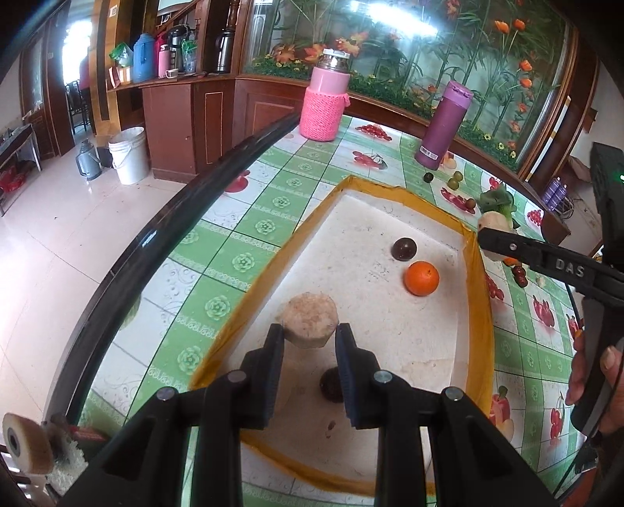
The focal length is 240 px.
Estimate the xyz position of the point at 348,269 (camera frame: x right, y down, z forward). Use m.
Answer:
(0.039, 0.001, 0.230)

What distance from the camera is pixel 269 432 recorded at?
12.9cm

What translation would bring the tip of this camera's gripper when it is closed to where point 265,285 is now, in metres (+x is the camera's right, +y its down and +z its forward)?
(-0.031, -0.022, 0.042)

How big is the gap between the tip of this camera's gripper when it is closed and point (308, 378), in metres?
0.05

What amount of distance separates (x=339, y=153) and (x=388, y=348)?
0.35 m

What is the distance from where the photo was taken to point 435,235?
0.28m

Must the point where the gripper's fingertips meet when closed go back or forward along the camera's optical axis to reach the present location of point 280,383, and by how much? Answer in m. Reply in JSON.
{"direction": "forward", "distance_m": 0.023}

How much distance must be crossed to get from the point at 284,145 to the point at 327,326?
354mm

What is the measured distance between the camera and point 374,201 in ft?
0.97

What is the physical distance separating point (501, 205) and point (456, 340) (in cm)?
37.3

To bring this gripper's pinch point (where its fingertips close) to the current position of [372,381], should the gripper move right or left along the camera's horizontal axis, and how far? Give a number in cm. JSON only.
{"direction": "right", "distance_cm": 2.2}

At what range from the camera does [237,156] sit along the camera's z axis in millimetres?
315

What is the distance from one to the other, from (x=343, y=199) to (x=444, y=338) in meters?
0.21

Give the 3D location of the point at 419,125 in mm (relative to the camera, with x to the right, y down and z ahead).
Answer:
(576, -739, 977)

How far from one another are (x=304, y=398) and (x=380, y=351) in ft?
0.24

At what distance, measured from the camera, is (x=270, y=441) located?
12.6 centimetres

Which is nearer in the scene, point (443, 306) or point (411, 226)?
point (443, 306)

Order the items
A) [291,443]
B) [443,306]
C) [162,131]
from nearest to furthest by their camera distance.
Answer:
[291,443]
[443,306]
[162,131]

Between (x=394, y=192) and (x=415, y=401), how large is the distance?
0.27 m

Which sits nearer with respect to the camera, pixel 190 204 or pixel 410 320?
pixel 410 320

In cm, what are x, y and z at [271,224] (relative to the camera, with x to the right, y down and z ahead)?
(-3.9, -4.7, 25.2)

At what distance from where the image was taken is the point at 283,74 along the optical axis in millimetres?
969

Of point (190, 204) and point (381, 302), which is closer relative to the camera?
point (381, 302)

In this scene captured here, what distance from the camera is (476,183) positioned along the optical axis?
497 mm

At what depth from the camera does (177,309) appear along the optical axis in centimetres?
17.2

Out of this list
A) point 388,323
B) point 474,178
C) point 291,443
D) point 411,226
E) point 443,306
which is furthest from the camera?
point 474,178

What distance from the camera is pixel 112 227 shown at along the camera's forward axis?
1.09 meters
